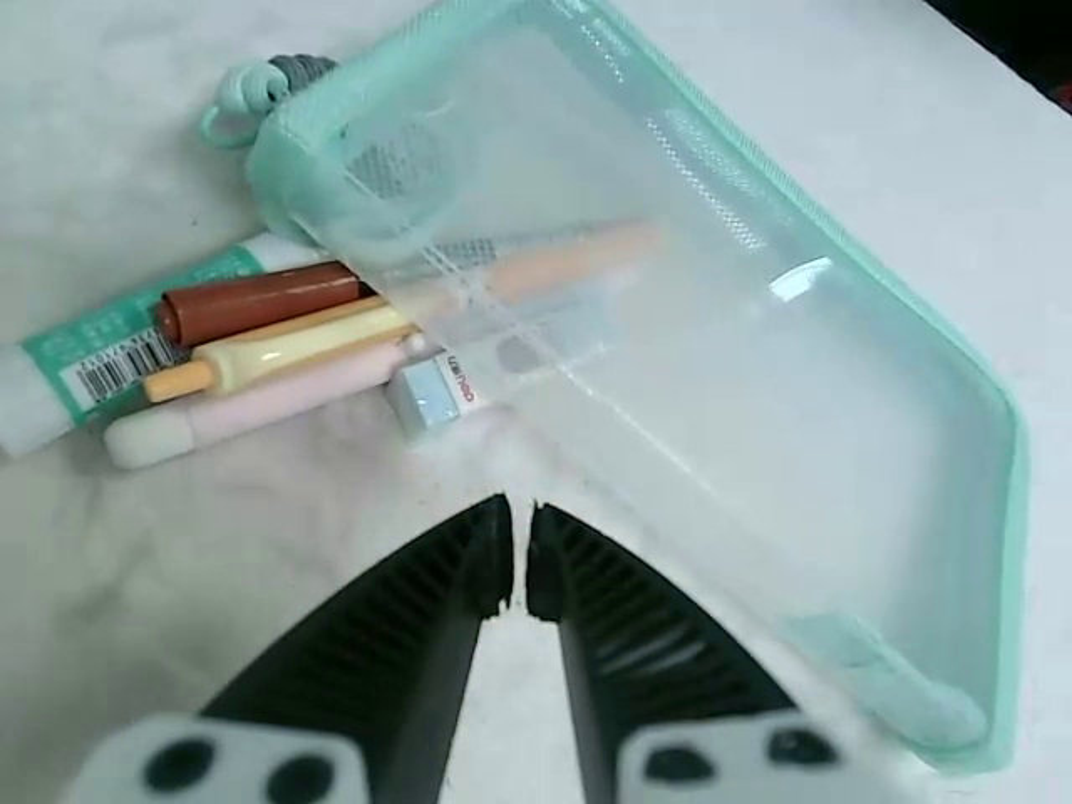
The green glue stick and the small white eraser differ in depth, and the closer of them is the green glue stick.
